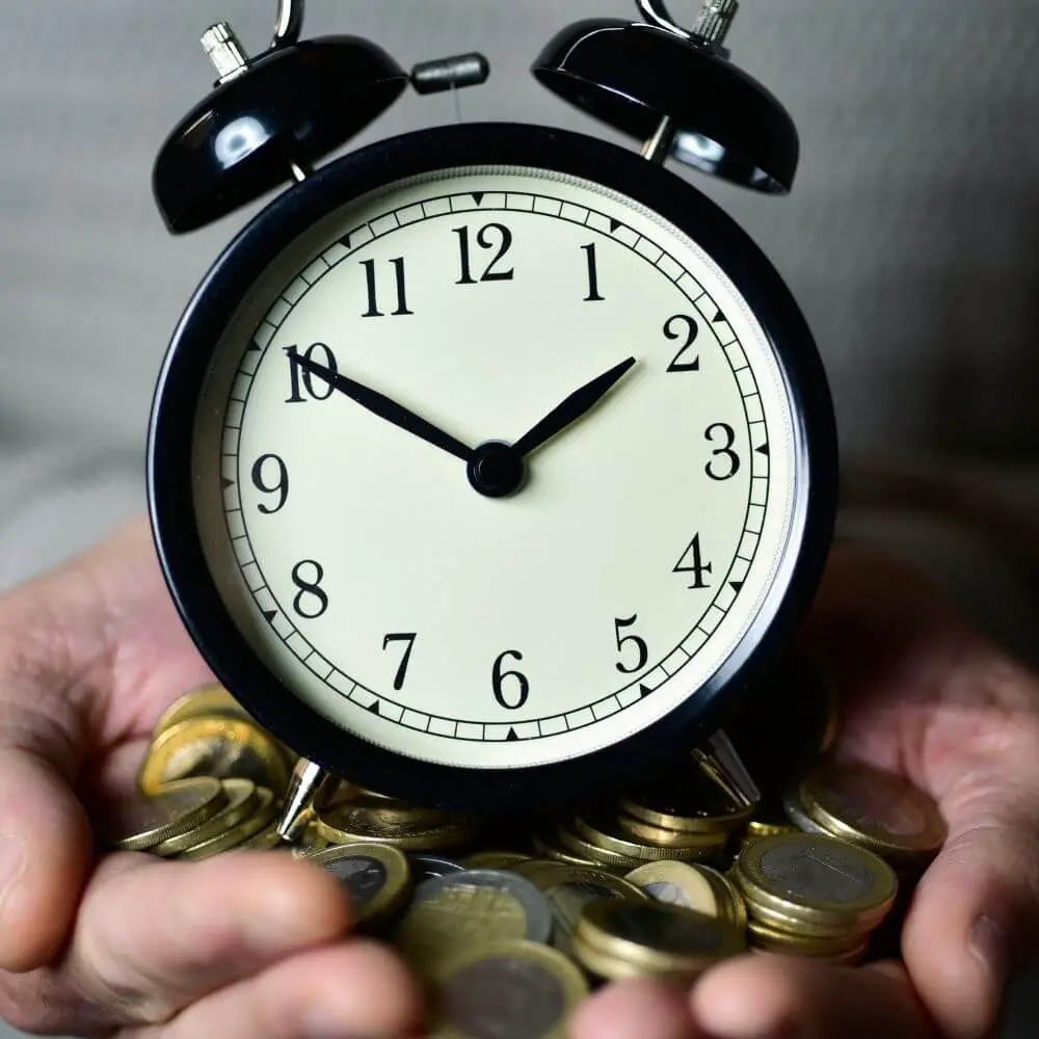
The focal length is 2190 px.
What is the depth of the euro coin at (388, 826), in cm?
33.2
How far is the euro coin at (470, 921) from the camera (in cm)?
30.3
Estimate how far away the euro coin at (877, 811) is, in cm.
34.3
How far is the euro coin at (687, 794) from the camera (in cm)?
33.9
